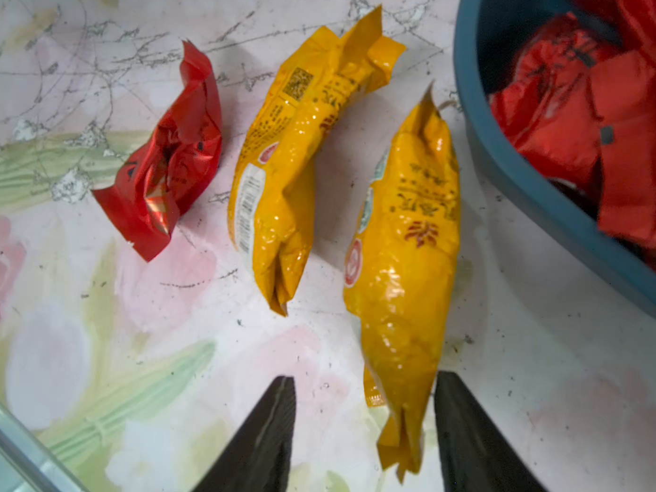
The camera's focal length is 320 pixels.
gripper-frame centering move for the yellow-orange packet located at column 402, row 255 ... 12 mm right / 34 mm up
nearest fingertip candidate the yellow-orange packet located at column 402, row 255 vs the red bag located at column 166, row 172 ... the yellow-orange packet
